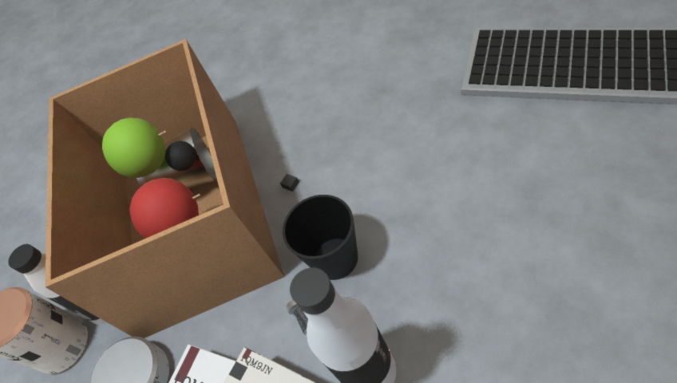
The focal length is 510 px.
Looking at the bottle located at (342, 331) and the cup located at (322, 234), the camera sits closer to the bottle.
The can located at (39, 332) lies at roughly 58.6 centimetres from the camera.
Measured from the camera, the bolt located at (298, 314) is 59.4 centimetres away.
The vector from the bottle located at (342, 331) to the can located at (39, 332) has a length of 39.3 centimetres.
